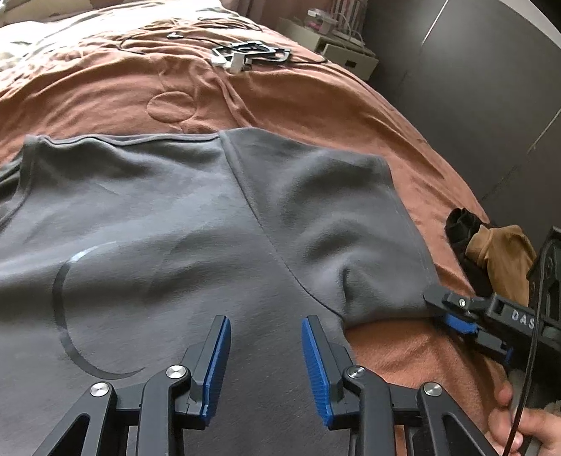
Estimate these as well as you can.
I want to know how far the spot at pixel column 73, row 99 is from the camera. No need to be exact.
19 centimeters

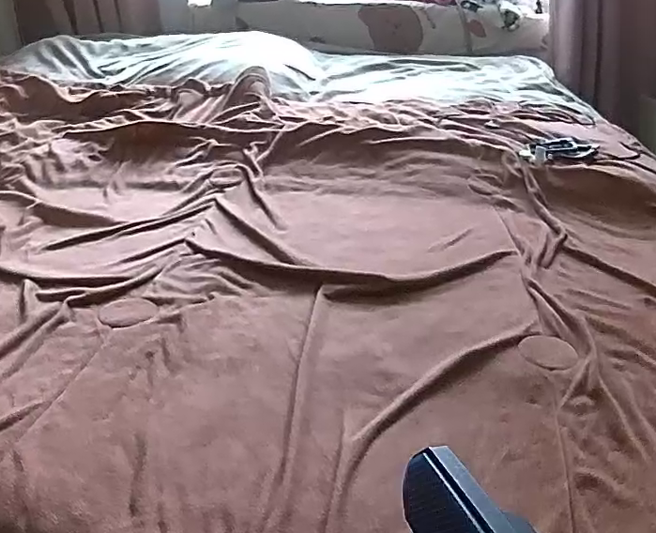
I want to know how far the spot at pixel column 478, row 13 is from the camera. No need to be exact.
136 centimeters

